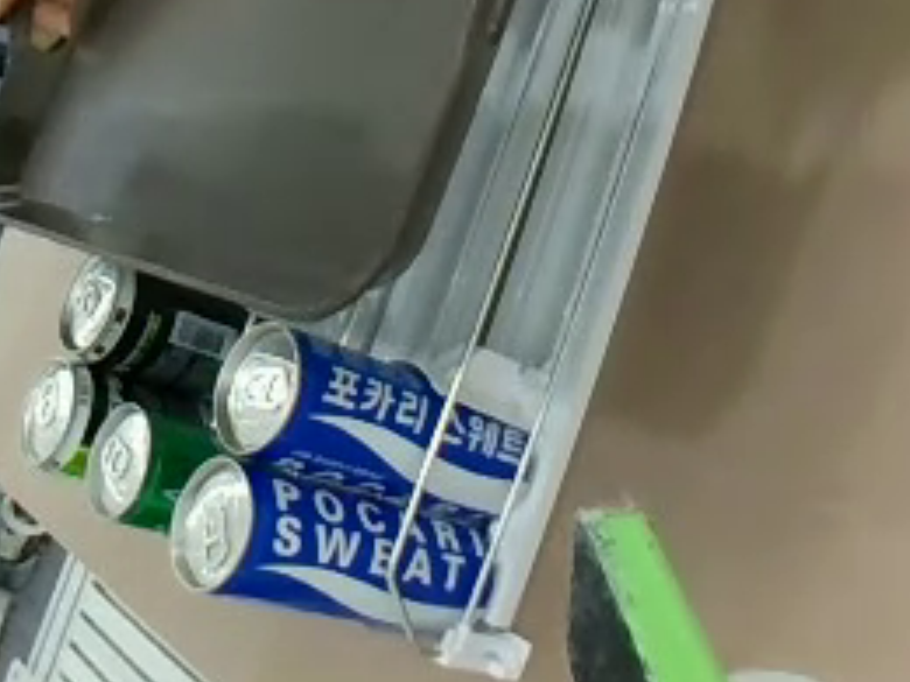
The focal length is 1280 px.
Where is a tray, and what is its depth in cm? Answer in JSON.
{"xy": [250, 120], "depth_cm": 52.8}
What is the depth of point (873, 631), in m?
0.392
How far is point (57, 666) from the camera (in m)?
1.077
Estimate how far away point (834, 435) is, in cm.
43.2
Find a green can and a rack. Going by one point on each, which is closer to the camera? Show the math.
Green can: at (148, 452), depth ≈ 52.5 cm
Rack: at (505, 306), depth ≈ 58.1 cm
Comparison: 52.5 < 58.1
Answer: green can
